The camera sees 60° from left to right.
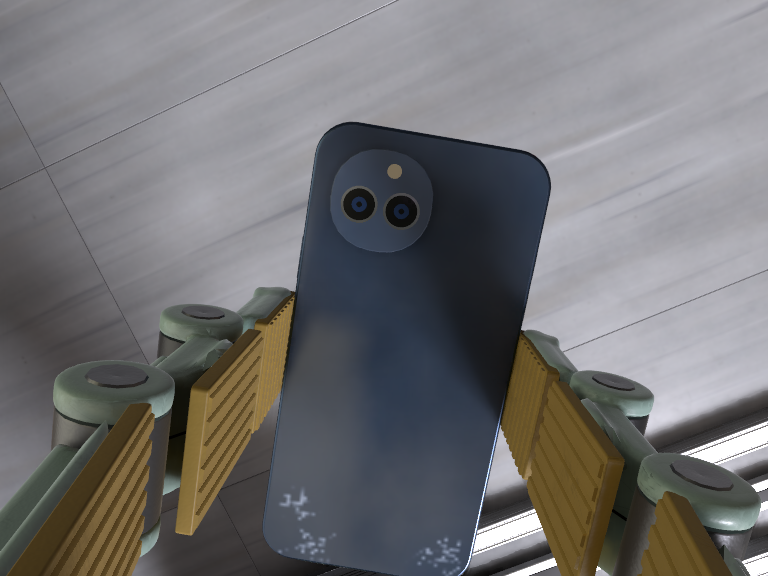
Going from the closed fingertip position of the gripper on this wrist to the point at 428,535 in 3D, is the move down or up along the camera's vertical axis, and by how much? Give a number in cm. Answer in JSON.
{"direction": "down", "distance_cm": 5.6}

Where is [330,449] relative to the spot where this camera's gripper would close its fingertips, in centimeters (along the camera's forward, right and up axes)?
(2.3, -2.2, -2.6)

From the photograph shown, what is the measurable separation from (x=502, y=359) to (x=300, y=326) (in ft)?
0.21

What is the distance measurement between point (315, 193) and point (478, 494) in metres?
0.11

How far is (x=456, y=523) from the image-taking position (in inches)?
8.85

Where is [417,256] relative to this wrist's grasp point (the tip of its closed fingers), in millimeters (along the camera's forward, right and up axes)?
(9, 6, 37)

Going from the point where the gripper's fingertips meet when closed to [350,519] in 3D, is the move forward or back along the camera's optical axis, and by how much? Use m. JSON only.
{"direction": "forward", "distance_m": 0.028}

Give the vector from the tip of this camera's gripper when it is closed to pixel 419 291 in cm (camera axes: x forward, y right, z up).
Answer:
(1.1, 0.7, 2.6)

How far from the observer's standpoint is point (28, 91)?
104.8 cm

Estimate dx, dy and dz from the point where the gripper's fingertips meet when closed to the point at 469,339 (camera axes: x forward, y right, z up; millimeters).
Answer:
(14, 23, 11)

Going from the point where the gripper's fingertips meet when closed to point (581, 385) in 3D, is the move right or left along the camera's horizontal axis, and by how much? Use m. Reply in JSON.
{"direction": "right", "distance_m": 0.046}

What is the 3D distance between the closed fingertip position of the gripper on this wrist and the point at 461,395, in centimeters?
2.8

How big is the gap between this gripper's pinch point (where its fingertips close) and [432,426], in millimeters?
29

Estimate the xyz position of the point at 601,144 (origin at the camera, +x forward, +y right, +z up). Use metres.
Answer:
(1.038, 0.338, 0.223)

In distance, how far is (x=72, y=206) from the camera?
3.552ft

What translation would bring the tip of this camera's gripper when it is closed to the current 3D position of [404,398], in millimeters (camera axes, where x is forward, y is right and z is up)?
(18, 2, -8)

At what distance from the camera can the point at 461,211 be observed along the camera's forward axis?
8.03 inches

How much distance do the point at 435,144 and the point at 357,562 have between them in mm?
142

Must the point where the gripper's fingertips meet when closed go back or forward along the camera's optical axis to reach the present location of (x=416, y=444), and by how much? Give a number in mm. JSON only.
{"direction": "forward", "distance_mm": 21}

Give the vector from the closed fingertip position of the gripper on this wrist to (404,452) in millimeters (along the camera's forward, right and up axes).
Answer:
(22, 2, -27)
